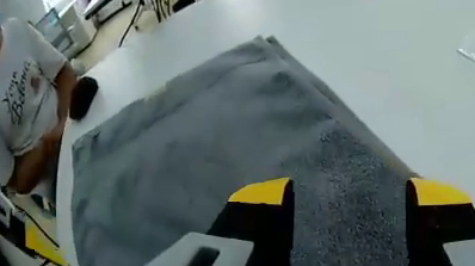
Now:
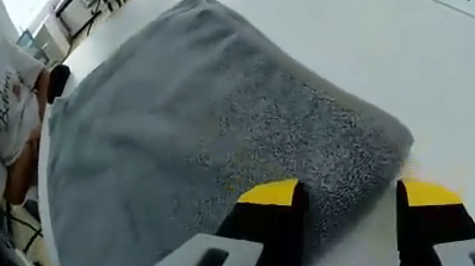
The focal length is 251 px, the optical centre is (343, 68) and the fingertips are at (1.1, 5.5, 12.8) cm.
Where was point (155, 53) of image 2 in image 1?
[212, 104]
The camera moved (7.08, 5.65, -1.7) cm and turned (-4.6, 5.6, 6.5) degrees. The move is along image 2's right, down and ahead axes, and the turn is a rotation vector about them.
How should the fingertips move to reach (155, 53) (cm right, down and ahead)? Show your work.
Same point in image 1: (212, 104)
Lens distortion: too large to triangulate
Depth by eye ≈ 23.7 cm
Right of the camera ≈ -22.3 cm
Down from the camera ≈ -1.8 cm
Offset = (right, down, depth) - fingertips = (-22.3, -1.8, 23.7) - (1.1, 5.5, 12.8) = (-23.4, -7.3, 10.9) cm
Would closing now pinch that exact spot? no
